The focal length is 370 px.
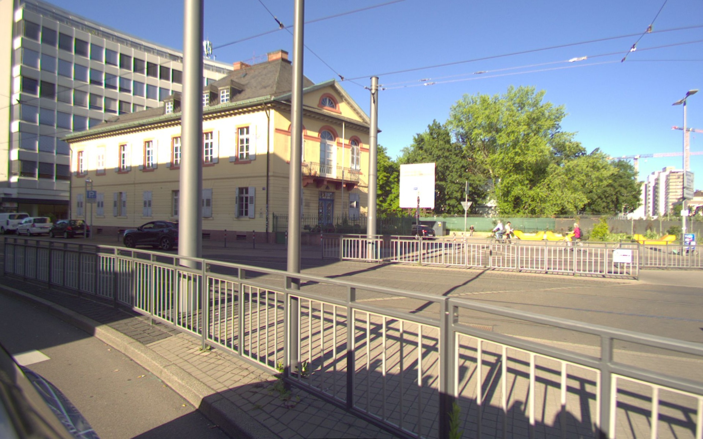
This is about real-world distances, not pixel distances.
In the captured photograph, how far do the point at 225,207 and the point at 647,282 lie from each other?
2307 cm

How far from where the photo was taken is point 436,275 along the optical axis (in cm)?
1049

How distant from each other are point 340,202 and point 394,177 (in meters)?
46.9

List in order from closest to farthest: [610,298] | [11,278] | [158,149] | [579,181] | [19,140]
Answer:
[610,298]
[11,278]
[158,149]
[19,140]
[579,181]

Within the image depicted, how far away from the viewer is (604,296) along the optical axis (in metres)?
7.65

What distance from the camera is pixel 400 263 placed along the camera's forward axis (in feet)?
44.9

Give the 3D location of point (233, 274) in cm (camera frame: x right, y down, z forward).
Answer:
(-312, 152, 1011)

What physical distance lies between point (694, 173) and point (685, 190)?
1362mm

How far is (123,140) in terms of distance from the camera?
104 ft

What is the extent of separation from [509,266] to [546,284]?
4.01m

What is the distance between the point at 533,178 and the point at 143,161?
195 ft

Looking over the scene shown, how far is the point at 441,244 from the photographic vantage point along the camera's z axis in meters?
11.4

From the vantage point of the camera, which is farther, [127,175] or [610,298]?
[127,175]

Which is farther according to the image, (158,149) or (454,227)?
(454,227)

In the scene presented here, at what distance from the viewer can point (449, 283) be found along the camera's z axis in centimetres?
909

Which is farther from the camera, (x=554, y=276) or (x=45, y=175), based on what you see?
(x=45, y=175)

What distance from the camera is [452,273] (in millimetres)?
10802

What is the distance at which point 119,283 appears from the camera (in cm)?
845

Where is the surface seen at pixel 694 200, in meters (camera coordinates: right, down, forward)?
(20.01, -0.98, 20.97)

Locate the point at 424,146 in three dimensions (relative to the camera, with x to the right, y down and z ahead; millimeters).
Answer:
(12822, -11326, 59333)

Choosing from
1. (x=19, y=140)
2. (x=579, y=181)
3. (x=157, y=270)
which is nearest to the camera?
(x=157, y=270)

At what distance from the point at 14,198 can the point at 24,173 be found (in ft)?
20.3

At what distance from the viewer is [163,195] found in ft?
94.9
